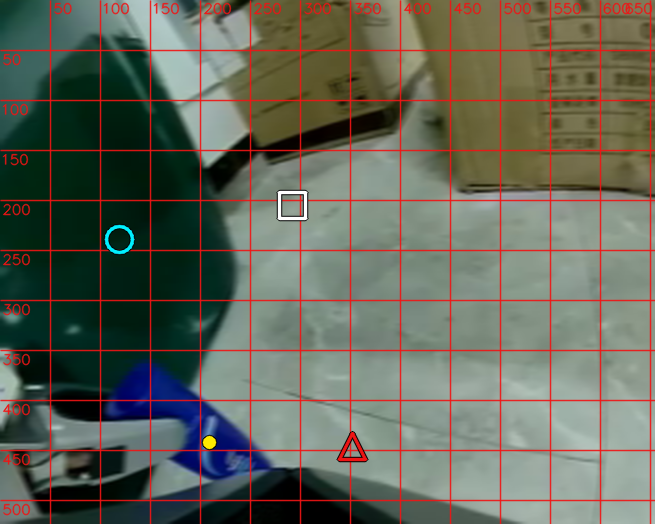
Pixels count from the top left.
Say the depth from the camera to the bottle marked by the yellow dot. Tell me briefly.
Close to 0.192 meters.
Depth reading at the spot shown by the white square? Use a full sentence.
The camera is 0.715 meters from the spot shown by the white square.
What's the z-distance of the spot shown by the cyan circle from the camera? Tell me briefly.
The depth is 0.333 meters.
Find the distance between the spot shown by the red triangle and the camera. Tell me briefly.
About 0.255 meters from the camera.
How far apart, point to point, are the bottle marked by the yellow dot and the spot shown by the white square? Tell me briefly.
About 0.587 meters.
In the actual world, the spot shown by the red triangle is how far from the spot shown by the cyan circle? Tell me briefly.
It's about 0.361 meters.
